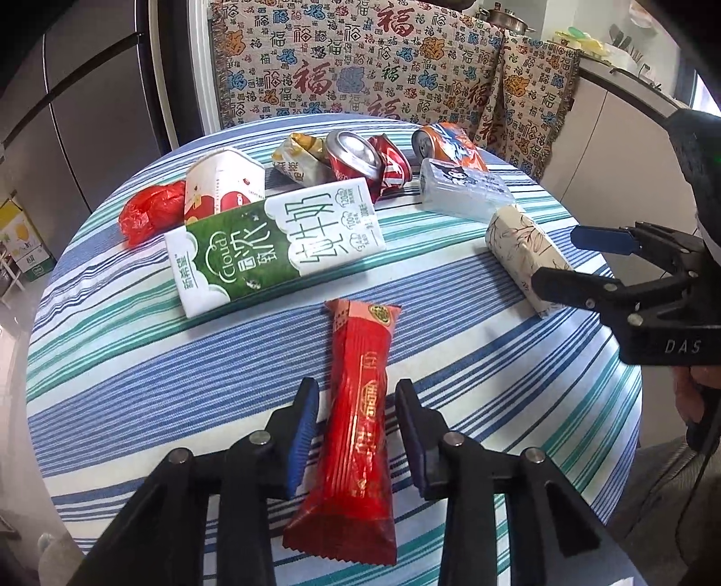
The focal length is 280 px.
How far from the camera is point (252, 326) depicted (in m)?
0.155

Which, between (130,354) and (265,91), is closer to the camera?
(130,354)

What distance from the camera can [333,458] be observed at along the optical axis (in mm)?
97

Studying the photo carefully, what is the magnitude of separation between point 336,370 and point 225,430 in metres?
0.066

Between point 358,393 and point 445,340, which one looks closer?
point 358,393

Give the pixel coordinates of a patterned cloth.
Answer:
(361, 67)

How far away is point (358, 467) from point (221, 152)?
0.759ft

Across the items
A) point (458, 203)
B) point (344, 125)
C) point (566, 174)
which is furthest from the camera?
point (566, 174)

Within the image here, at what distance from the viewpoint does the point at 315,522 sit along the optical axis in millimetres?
75

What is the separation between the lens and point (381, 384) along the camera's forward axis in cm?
12.3

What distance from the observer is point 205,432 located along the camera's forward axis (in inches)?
4.58

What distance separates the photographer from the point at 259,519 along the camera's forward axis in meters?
0.047

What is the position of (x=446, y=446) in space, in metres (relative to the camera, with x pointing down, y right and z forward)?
(0.042, 0.027, 0.074)

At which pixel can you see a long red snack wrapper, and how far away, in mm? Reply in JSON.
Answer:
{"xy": [358, 406], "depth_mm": 112}

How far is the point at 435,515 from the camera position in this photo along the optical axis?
0.101m

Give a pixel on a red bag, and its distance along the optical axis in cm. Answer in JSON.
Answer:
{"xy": [149, 212], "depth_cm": 17.4}

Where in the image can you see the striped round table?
[113, 360]

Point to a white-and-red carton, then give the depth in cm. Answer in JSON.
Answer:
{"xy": [221, 180], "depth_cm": 17.7}

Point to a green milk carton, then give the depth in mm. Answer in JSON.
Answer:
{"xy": [270, 244], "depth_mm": 133}

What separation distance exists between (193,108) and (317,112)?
400mm

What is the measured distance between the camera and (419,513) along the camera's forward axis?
0.333ft

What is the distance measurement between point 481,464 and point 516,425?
0.288ft

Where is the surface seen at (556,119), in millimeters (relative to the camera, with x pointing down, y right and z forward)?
(-590, 621, 530)
